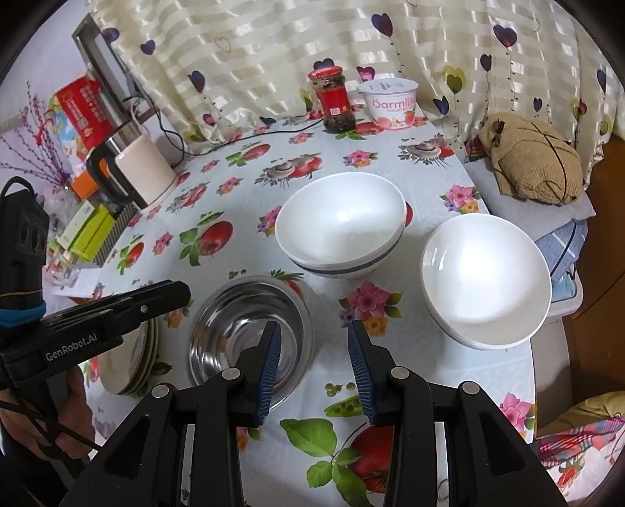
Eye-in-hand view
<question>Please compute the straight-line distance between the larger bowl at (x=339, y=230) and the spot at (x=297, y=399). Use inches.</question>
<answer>Approximately 6.5 inches</answer>
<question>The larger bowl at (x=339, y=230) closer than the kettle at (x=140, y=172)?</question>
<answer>Yes</answer>
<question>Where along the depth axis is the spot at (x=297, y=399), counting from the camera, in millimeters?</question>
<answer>Approximately 187 millimeters</answer>
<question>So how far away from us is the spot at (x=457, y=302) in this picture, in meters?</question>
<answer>Approximately 0.181 meters</answer>
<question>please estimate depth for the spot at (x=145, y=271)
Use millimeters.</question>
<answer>Approximately 367 millimeters</answer>
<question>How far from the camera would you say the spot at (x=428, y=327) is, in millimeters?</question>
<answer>Approximately 188 millimeters</answer>
